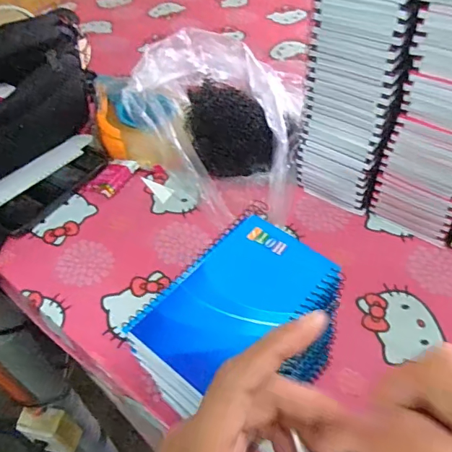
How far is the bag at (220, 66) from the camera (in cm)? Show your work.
Edges: (224, 34), (225, 216)
Physical size ≈ 24.4 cm
Size in the image = sqrt((225 - 224)^2 + (216 - 34)^2) = 182 px
Focal length ≈ 440 px
Depth = focal length * physical size / size in the image = 440 * 24.4 / 182 = 59.0 cm
